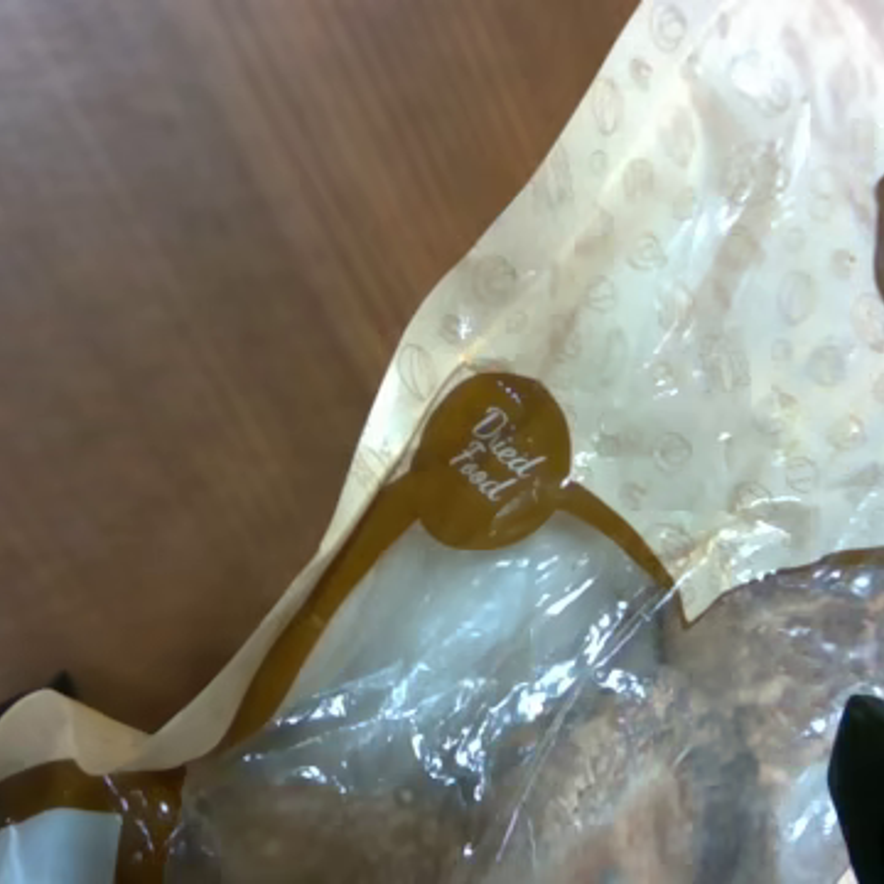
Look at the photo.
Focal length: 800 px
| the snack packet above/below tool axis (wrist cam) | Up: 0.012 meters. |
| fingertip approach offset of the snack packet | 0.049 meters. |
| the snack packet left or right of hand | Right. |
